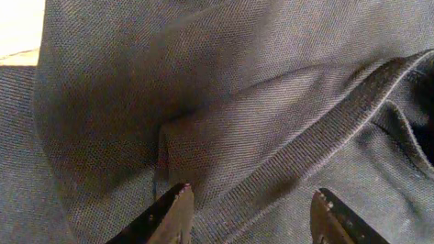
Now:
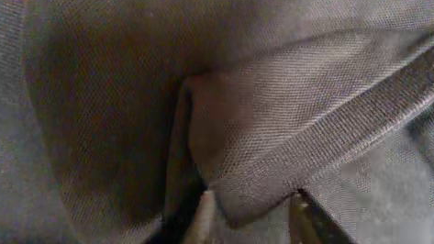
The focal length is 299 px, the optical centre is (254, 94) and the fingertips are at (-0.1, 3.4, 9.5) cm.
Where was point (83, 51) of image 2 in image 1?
[82, 106]
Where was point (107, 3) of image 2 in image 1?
[99, 65]
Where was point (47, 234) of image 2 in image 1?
out of view
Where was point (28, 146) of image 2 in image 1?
[40, 186]
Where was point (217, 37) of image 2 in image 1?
[188, 86]
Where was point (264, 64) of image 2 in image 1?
[230, 110]
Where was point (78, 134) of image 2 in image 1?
[81, 171]
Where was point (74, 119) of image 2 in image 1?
[78, 159]
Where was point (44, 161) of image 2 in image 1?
[54, 197]
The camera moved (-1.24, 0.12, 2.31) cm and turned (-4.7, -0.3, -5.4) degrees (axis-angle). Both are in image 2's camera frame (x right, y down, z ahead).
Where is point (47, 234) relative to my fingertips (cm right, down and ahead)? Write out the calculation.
Match in image 1: out of view, so can't triangulate
Estimated depth ≈ 11.7 cm
Right of the camera ≈ -8.2 cm
Down from the camera ≈ 5.6 cm
Offset = (right, down, depth) - fingertips = (-8.2, 5.6, 11.7) - (-0.1, 3.4, 9.5) = (-8.1, 2.2, 2.2) cm
Is that point where the fingertips would close? no
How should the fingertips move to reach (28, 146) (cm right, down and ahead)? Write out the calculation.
Match in image 1: (40, 186)
Lens distortion: small
Without the rotation = (40, 186) rotated by (4.7, 0.3, 5.4) degrees = (40, 140)
Parallax in x = 40 - 28 = 12 px
Pixels from centre = 40 - 254 = -214 px
Depth = (focal length * move right - pixels from centre * move ahead) / parallax = (299 * (-1.24) - (-214) * 2.31) / 12 = (-370.76 - (-494.34)) / 12 = 123.58 / 12 = 10.3 cm
Right of the camera = (x - centre x) * depth / focal length = (28 - 254) * 10.3 / 299 = -7.8 cm
Down from the camera = (y - centre y) * depth / focal length = (146 - 94) * 10.3 / 299 = 1.8 cm
Offset = (right, down, depth) - fingertips = (-7.8, 1.8, 10.3) - (-0.1, 3.4, 9.5) = (-7.7, -1.6, 0.8) cm
Is that point where the fingertips would close? no
